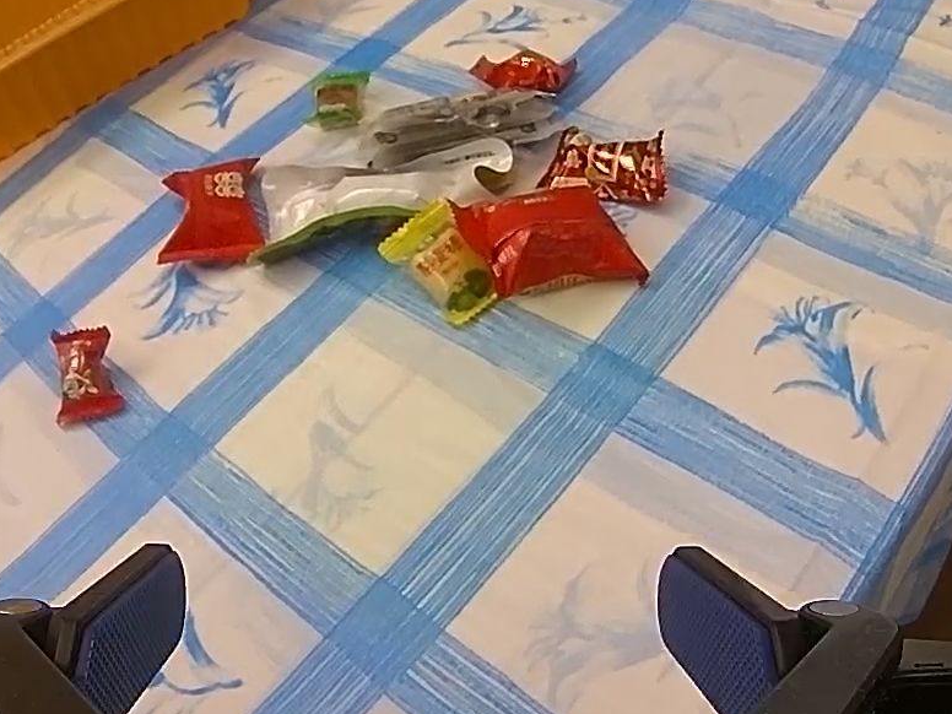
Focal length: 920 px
Question: Is a leftward sweep from the image centre the one that risks meeting the orange tray at x=19, y=59?
Answer: yes

Question: With the camera looking straight north, which compass direction, east or west, leads from the shiny red wrapper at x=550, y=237 toward the red snack packet at x=216, y=231?
Answer: west

Question: If I crop a thin strip at a time from the right side, which of the shiny red wrapper or the red snack packet at x=216, y=231 stays in the picture longer?
Answer: the red snack packet

